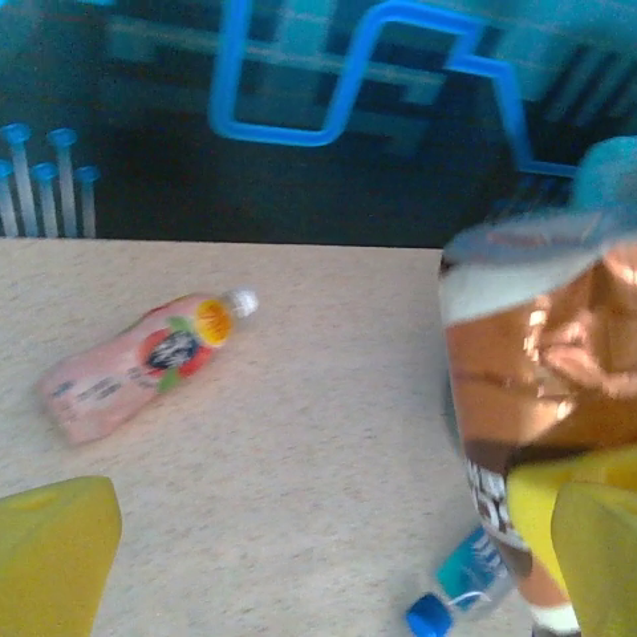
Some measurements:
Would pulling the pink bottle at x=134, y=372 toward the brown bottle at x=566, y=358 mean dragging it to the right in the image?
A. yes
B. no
A.
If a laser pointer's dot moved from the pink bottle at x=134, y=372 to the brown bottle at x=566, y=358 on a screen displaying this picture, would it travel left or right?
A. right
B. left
A.
